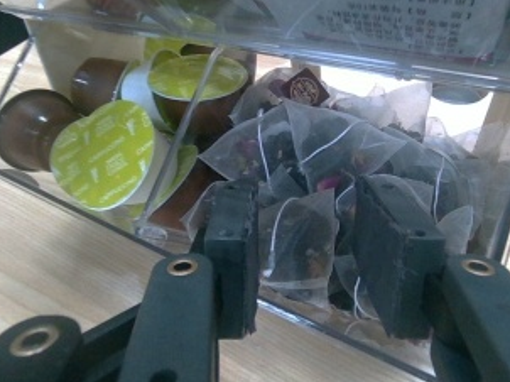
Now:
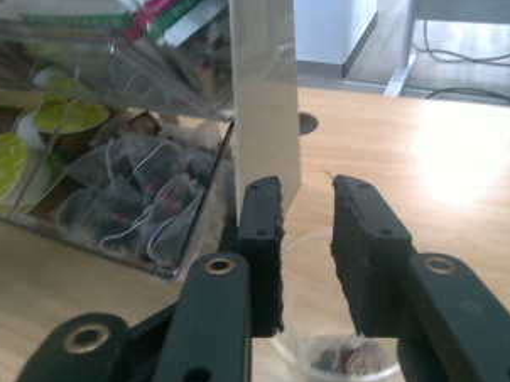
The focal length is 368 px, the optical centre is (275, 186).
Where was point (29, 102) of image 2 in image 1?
[128, 51]
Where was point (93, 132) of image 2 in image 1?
[234, 100]
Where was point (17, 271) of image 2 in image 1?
[125, 276]
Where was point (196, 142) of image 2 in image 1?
[383, 118]
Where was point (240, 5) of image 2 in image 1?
out of view
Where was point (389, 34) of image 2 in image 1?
out of view
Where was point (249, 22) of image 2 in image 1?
out of view
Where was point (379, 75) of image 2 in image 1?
hidden
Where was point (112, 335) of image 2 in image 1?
on the gripper
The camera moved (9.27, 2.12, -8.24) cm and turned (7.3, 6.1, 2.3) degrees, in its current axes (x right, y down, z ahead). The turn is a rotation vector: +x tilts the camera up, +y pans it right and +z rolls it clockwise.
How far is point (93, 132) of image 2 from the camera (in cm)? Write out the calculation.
Match in image 1: (234, 100)
Lens distortion: small
With the camera's turn undone = (234, 100) rotated by (-7.3, -6.1, -2.3) degrees = (192, 150)
Disparity in x = 192 - 93 = 99 px
Pixels from centre = 192 - 275 = -83 px
Depth = (focal length * move right - pixels from centre * move ahead) / disparity = (368 * 9.27 - (-83) * (-8.24)) / 99 = (3411.36 - 683.92) / 99 = 2727.44 / 99 = 27.5 cm
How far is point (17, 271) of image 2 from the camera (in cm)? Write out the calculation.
Match in image 1: (125, 276)
Lens distortion: small
With the camera's turn undone = (125, 276) rotated by (-7.3, -6.1, -2.3) degrees = (74, 341)
Disparity in y = 341 - 271 = 70 px
Pixels from centre = 341 - 186 = 155 px
Depth = (focal length * move down - pixels from centre * move ahead) / disparity = (368 * 2.12 - 155 * (-8.24)) / 70 = (780.16 - (-1277.2)) / 70 = 2057.36 / 70 = 29.4 cm
